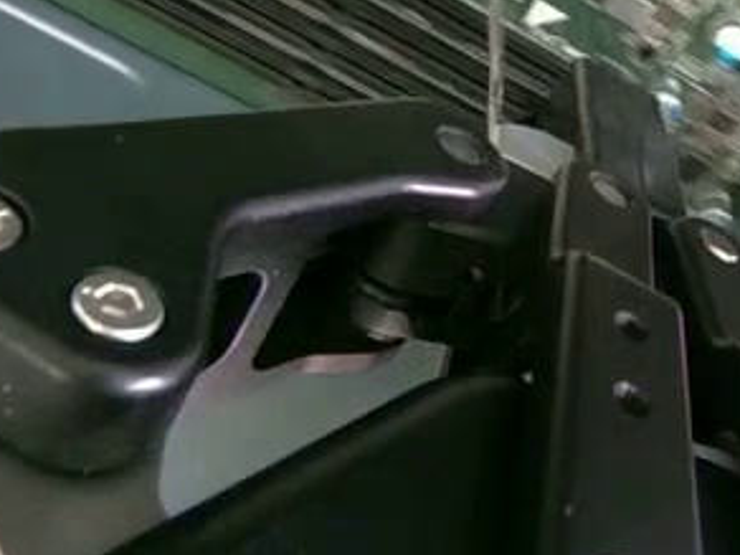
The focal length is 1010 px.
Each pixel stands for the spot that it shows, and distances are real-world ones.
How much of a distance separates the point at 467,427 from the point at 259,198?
0.091 feet

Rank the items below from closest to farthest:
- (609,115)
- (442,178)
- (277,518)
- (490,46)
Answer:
1. (277,518)
2. (442,178)
3. (609,115)
4. (490,46)

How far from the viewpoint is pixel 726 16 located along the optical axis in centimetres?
20.0

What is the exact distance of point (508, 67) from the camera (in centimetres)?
21.5

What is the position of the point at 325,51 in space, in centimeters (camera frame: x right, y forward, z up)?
(-0.9, 22.0, 4.9)

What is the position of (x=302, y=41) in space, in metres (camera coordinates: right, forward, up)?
(-0.014, 0.219, 0.051)

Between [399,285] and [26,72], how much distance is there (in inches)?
5.18

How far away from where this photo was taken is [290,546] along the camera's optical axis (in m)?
0.067

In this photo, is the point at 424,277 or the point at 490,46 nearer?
the point at 424,277

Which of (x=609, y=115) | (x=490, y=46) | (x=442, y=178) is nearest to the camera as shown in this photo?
(x=442, y=178)

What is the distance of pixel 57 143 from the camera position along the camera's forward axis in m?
0.088

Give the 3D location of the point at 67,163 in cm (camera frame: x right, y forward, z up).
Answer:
(-2.5, 8.7, 1.0)

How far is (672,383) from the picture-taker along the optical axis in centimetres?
8.6

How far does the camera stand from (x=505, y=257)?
113 mm

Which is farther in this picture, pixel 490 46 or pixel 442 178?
pixel 490 46

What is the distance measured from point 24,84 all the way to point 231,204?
0.138 m

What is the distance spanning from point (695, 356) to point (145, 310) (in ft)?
0.187

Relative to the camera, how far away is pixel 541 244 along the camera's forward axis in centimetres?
10.8

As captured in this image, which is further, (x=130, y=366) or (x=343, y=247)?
(x=343, y=247)

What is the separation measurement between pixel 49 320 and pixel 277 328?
1.49 inches

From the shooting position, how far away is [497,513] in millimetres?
75

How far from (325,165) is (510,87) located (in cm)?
12.7

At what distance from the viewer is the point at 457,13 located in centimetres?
21.0
